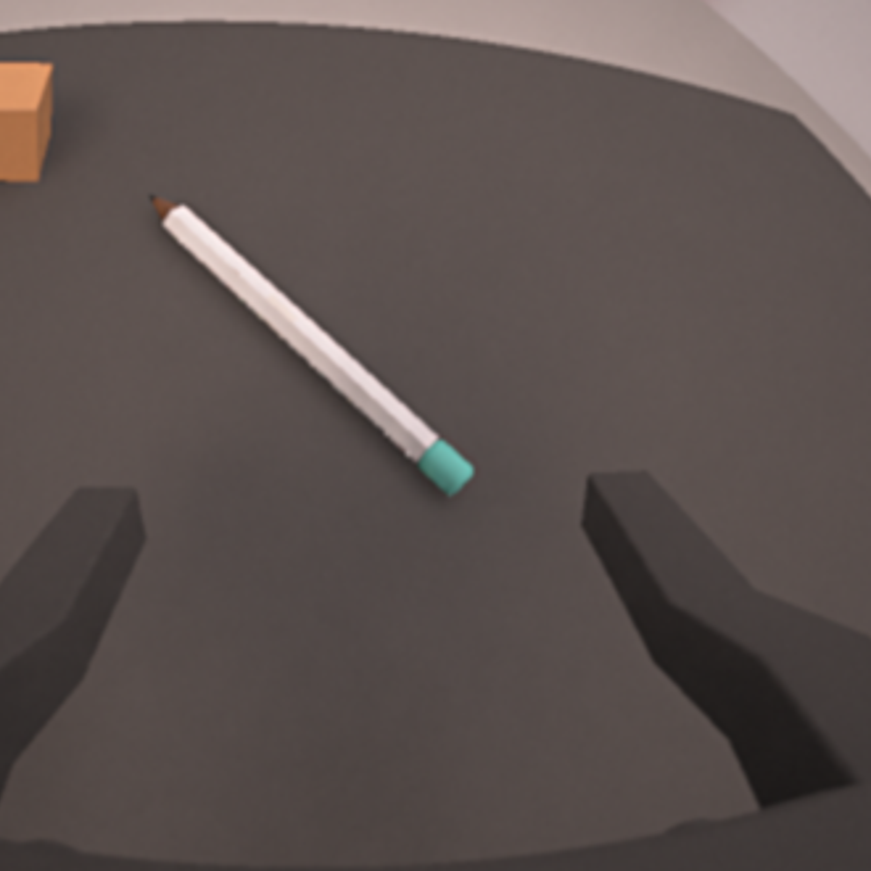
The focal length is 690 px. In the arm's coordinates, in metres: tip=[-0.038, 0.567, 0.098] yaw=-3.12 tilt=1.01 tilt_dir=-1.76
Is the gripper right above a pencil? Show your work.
Pencil: at (318, 349)
Where the gripper would land if lowered straight down: (290, 613)
Gap right in the picture ≈ 0.003 m
Gap up in the picture ≈ 0.063 m
Picture right, in the arm's axes = (cos(yaw), sin(yaw)) = (cos(-3.12), sin(-3.12)) = (-1.000, -0.022)
Picture up, in the arm's axes = (-sin(yaw), cos(yaw)) = (0.022, -1.000)
Move = gap right × picture right + gap up × picture up = 0.003 × (-1.000, -0.022) + 0.063 × (0.022, -1.000) = (-0.002, -0.063) m
New position = tip + move = (-0.038, 0.567) + (-0.002, -0.063) = (-0.040, 0.504) m
Distance to move = √((-0.002)² + (-0.063)²) = 0.063 m
Lined up (within 0.02 m)? 0.063 ≥ 0.02, so no
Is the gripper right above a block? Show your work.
Block: at (1, 120)
Where the gripper would land if lowered straight down: (290, 613)
Gap right in the picture ≈ -0.091 m
Gap up in the picture ≈ 0.114 m
Picture right, in the arm's axes = (cos(yaw), sin(yaw)) = (cos(-3.12), sin(-3.12)) = (-1.000, -0.022)
Picture up, in the arm's axes = (-sin(yaw), cos(yaw)) = (0.022, -1.000)
Move = gap right × picture right + gap up × picture up = -0.091 × (-1.000, -0.022) + 0.114 × (0.022, -1.000) = (0.094, -0.112) m
New position = tip + move = (-0.038, 0.567) + (0.094, -0.112) = (0.056, 0.455) m
Distance to move = √(0.094² + (-0.112)²) = 0.146 m
Lined up (within 0.02 m)? 0.146 ≥ 0.02, so no
